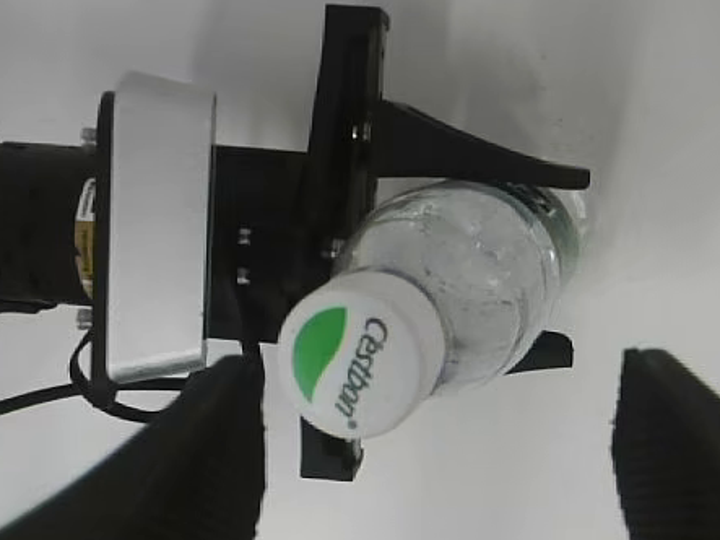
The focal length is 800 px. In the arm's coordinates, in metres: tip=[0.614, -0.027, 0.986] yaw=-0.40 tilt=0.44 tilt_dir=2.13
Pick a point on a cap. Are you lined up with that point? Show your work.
Cap: at (351, 365)
Going straight down, the gripper lands at: (618, 220)
Gap right in the image: about -0.022 m
Gap up in the image: about -0.001 m
Image right, in the arm's axes = (cos(yaw), sin(yaw)) = (cos(-0.40), sin(-0.40)) = (0.921, -0.389)
Image up, in the arm's axes = (-sin(yaw), cos(yaw)) = (0.389, 0.921)
Move = gap right * image right + gap up * image up = -0.022 * (0.921, -0.389) + (-0.001) * (0.389, 0.921) = (-0.021, 0.008) m
Goal = tip + move = (0.614, -0.027) + (-0.021, 0.008) = (0.593, -0.019) m
Length of the move = sqrt((-0.021)^2 + 0.008^2) = 0.022 m
Lined up (within 0.02 m)? 0.022 >= 0.02, so no
